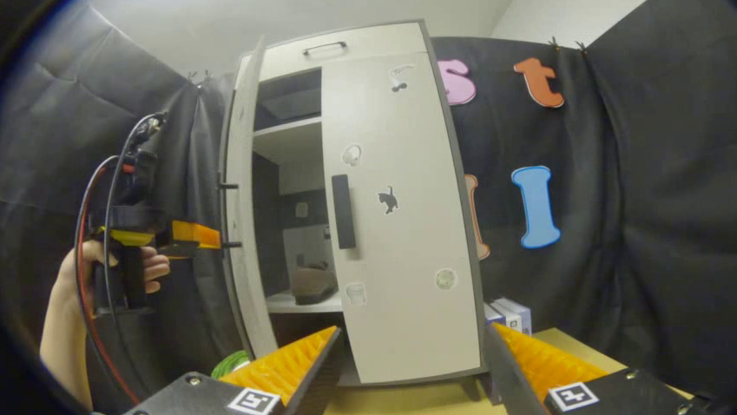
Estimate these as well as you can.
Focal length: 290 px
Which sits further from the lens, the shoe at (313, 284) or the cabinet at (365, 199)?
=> the shoe
